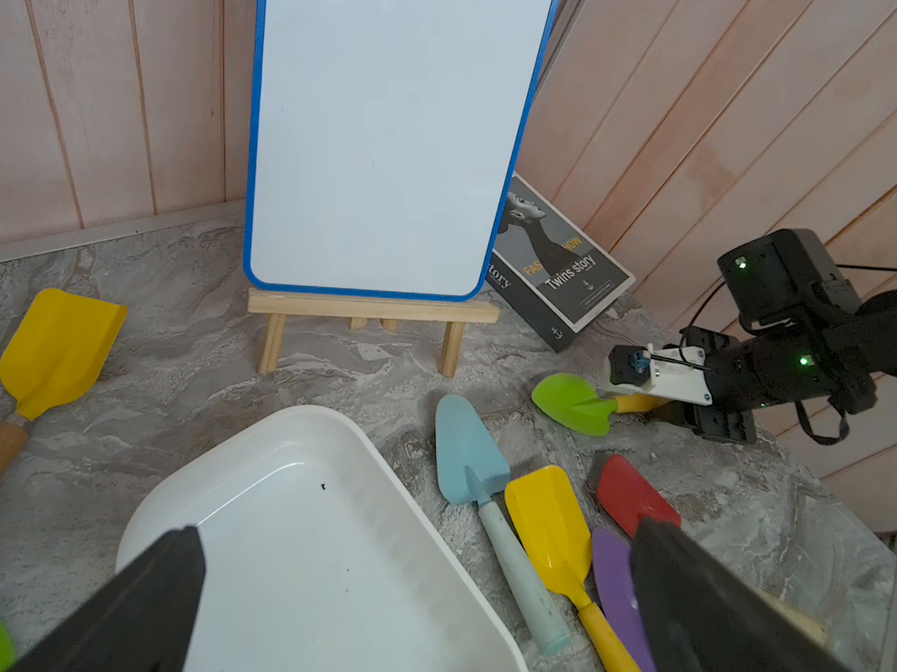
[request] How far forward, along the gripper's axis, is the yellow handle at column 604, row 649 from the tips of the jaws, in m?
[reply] The fingertips would draw even with the yellow handle at column 604, row 649 after a forward move of 0.129 metres.
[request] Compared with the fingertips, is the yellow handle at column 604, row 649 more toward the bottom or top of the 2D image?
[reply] The yellow handle at column 604, row 649 is nearer the bottom of the 2D image than the fingertips.
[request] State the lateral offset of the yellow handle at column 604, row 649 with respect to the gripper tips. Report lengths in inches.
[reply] For the fingers to line up with the yellow handle at column 604, row 649, the hand should shift 5.6 inches to the right.
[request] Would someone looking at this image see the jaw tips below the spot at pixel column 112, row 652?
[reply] No.
